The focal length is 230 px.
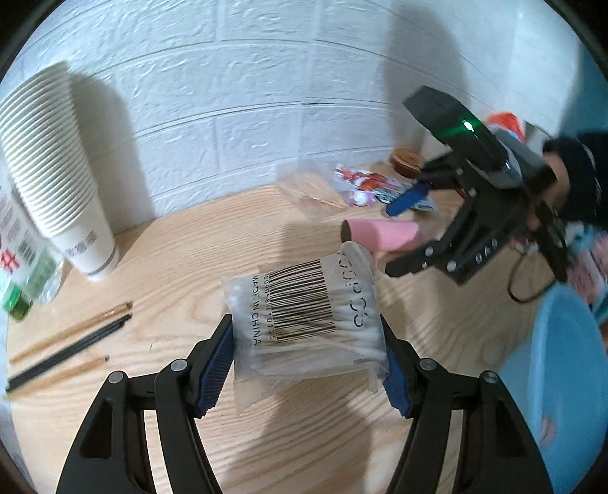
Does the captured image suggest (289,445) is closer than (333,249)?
Yes

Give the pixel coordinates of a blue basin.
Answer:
(562, 372)

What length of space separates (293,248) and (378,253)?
89mm

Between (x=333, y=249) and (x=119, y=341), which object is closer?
(x=119, y=341)

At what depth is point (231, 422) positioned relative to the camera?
0.126 metres

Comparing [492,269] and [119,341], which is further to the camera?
[492,269]

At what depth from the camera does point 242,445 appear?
116 mm

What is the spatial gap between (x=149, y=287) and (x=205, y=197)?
12.9cm

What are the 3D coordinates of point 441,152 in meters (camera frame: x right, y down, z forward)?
(0.257, -0.190, 0.345)

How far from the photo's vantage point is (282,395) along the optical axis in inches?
5.67

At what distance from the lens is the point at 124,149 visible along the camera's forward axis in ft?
0.527

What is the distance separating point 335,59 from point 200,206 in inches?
9.57

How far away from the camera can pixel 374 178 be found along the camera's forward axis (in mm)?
326

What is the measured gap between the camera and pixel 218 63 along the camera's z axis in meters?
0.153

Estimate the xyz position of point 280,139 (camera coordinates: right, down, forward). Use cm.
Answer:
(-2.6, -14.2, 25.9)

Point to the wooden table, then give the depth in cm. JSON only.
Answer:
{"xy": [190, 258], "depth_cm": 20.9}

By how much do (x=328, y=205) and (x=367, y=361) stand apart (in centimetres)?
21.2

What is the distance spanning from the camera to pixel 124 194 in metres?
0.192

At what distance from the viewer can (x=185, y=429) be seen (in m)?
0.045
